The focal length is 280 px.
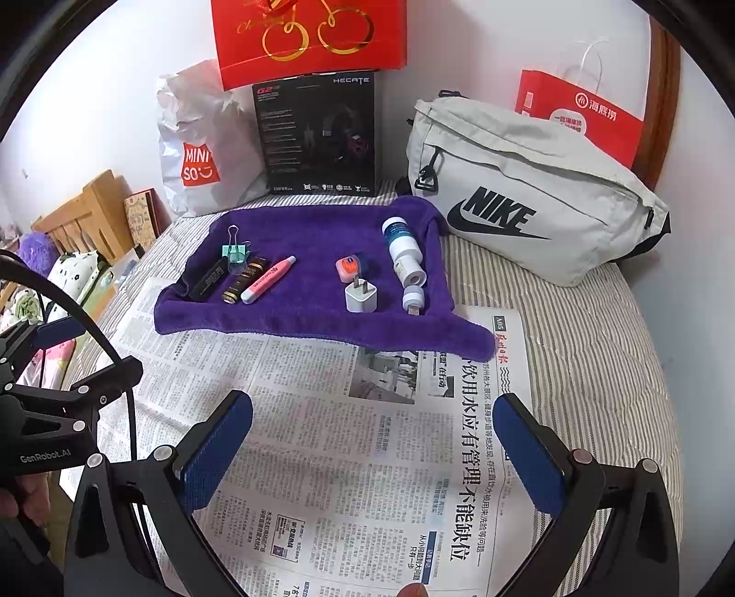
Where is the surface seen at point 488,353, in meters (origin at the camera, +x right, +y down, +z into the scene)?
(0.113, 0.041, 0.260)

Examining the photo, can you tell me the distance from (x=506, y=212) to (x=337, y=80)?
1.044 ft

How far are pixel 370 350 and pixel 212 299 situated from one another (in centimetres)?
21.7

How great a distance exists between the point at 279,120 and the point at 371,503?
0.536 meters

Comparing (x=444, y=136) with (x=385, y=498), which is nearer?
(x=385, y=498)

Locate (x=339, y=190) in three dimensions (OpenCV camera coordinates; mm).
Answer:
(-63, -224, 483)

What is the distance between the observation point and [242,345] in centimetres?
28.4

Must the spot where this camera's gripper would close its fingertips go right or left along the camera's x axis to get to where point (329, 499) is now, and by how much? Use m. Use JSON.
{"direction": "left", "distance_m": 0.036}

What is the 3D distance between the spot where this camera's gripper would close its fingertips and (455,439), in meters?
0.133

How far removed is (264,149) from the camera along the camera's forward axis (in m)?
0.426

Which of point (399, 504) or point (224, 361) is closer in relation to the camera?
point (399, 504)

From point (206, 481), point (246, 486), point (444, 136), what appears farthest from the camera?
point (444, 136)

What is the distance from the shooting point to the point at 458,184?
33.9cm

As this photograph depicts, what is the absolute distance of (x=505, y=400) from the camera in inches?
3.84

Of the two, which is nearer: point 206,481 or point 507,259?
point 206,481

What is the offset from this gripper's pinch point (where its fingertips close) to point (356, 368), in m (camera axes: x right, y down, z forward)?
(-0.018, 0.018, 0.138)

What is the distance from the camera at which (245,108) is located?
38.6 centimetres

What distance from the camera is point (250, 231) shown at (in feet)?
1.325

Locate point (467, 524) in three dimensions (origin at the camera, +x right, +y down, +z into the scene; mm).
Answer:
(75, 168, 168)

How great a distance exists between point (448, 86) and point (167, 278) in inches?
22.83

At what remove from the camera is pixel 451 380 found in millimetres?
255

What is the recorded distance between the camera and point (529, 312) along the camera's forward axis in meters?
0.307

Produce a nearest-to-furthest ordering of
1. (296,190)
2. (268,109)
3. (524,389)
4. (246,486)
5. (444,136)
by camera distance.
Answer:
(246,486) < (524,389) < (444,136) < (268,109) < (296,190)

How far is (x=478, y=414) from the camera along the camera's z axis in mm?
231

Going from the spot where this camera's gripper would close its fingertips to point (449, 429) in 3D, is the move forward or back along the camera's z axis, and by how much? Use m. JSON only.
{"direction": "forward", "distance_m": 0.095}

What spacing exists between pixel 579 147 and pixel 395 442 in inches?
15.99

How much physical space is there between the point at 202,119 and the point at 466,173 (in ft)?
1.347
